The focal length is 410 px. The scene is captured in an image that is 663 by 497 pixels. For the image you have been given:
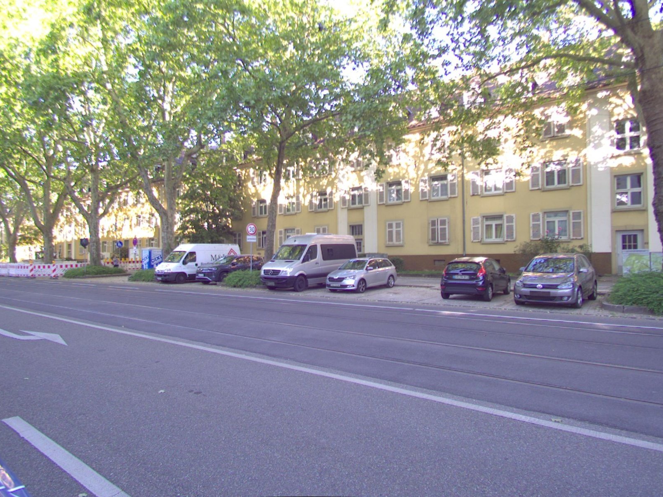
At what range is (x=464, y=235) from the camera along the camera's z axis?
2752cm

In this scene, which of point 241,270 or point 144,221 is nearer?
point 241,270

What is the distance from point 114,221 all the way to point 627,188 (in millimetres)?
55004

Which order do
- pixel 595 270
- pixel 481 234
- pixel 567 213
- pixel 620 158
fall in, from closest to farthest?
pixel 595 270 < pixel 620 158 < pixel 567 213 < pixel 481 234

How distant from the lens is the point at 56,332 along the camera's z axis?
26.4ft

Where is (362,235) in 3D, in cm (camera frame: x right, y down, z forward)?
(239, -101, 3193)

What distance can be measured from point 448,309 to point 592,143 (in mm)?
17497

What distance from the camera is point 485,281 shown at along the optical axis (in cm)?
1409

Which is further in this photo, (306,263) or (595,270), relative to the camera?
(306,263)

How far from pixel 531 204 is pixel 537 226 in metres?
1.33

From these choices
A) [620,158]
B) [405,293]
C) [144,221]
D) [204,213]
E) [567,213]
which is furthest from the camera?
[144,221]

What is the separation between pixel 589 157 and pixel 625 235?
449 cm

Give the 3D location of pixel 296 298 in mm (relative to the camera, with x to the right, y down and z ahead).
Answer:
(-1346, 1852, 15616)

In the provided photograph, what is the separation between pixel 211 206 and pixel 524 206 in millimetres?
25550

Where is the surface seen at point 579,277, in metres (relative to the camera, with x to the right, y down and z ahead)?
(7.29, 0.84, 12.55)

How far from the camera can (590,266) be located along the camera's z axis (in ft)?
45.9

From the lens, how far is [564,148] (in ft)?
79.8

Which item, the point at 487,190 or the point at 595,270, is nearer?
the point at 595,270

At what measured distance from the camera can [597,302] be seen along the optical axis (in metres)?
13.5

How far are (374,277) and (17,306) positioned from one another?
13200 mm

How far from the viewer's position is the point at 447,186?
28340 mm

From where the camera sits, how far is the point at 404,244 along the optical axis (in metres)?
30.0

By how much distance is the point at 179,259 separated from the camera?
25.9 m
